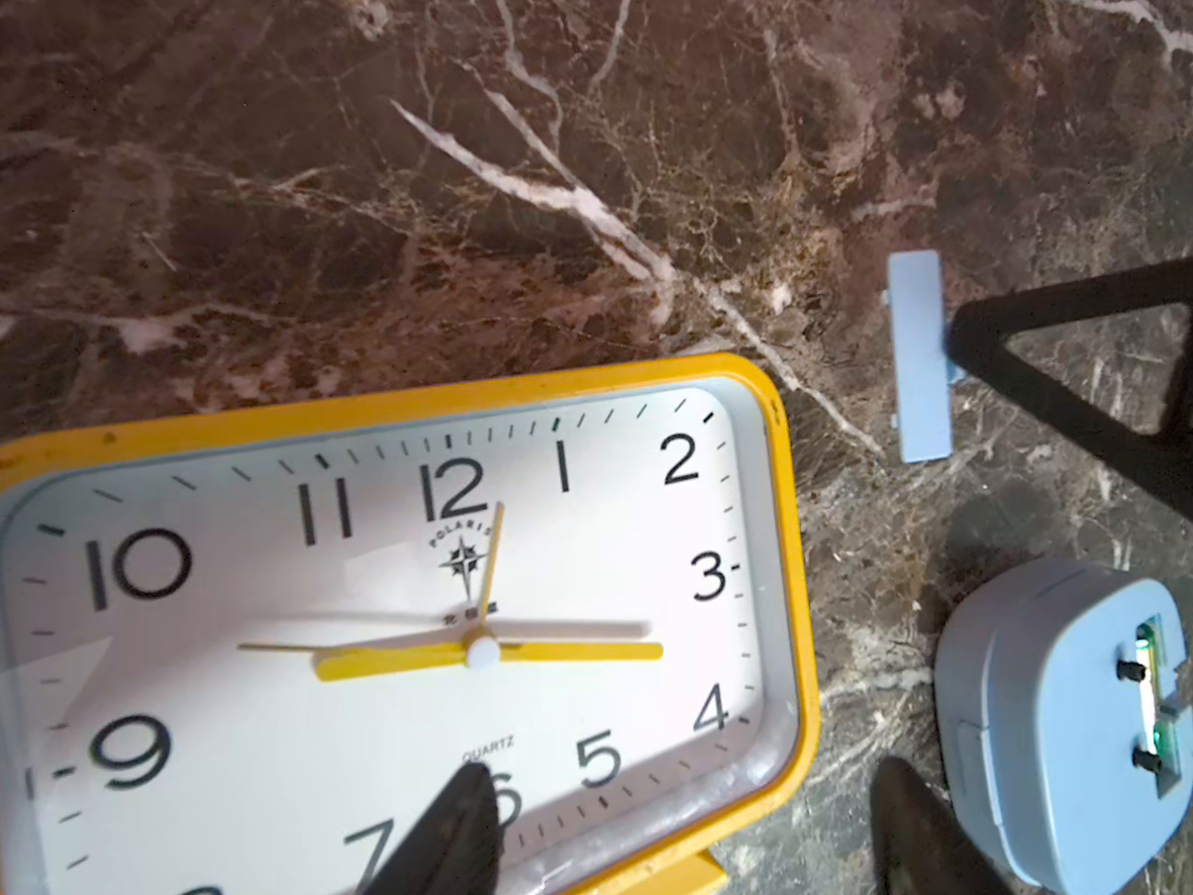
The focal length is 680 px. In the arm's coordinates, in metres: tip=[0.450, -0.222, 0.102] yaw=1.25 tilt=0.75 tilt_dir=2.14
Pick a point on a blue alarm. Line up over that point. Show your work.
Blue alarm: pixel (1058, 744)
Spot straight below the gripper: (550, 692)
Gap right in the picture ≈ 0.158 m
Gap up in the picture ≈ -0.036 m
Picture right, in the arm's axes = (cos(yaw), sin(yaw)) = (cos(1.25), sin(1.25)) = (0.315, 0.949)
Picture up, in the arm's axes = (-sin(yaw), cos(yaw)) = (-0.949, 0.315)
Move = gap right * picture right + gap up * picture up = 0.158 * (0.315, 0.949) + (-0.036) * (-0.949, 0.315) = (0.084, 0.139) m
Goal = tip + move = (0.450, -0.222) + (0.084, 0.139) = (0.534, -0.083) m
Distance to move = sqrt(0.084^2 + 0.139^2) = 0.162 m
Lined up already (within 0.02 m)? 0.162 >= 0.02, so no
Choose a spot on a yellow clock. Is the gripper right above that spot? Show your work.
Yellow clock: pixel (355, 643)
Spot straight below the gripper: (550, 692)
Gap right in the picture ≈ -0.037 m
Gap up in the picture ≈ 0.013 m
Picture right, in the arm's axes = (cos(yaw), sin(yaw)) = (cos(1.25), sin(1.25)) = (0.315, 0.949)
Picture up, in the arm's axes = (-sin(yaw), cos(yaw)) = (-0.949, 0.315)
Move = gap right * picture right + gap up * picture up = -0.037 * (0.315, 0.949) + 0.013 * (-0.949, 0.315) = (-0.024, -0.031) m
Goal = tip + move = (0.450, -0.222) + (-0.024, -0.031) = (0.426, -0.253) m
Distance to move = sqrt((-0.024)^2 + (-0.031)^2) = 0.039 m
Lined up (within 0.02 m)? 0.039 >= 0.02, so no
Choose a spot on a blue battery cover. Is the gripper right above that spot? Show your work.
Blue battery cover: pixel (919, 356)
Spot straight below the gripper: (550, 692)
Gap right in the picture ≈ 0.109 m
Gap up in the picture ≈ 0.073 m
Picture right, in the arm's axes = (cos(yaw), sin(yaw)) = (cos(1.25), sin(1.25)) = (0.315, 0.949)
Picture up, in the arm's axes = (-sin(yaw), cos(yaw)) = (-0.949, 0.315)
Move = gap right * picture right + gap up * picture up = 0.109 * (0.315, 0.949) + 0.073 * (-0.949, 0.315) = (-0.035, 0.126) m
Goal = tip + move = (0.450, -0.222) + (-0.035, 0.126) = (0.415, -0.096) m
Distance to move = sqrt((-0.035)^2 + 0.126^2) = 0.131 m
Lined up (within 0.02 m)? 0.131 >= 0.02, so no
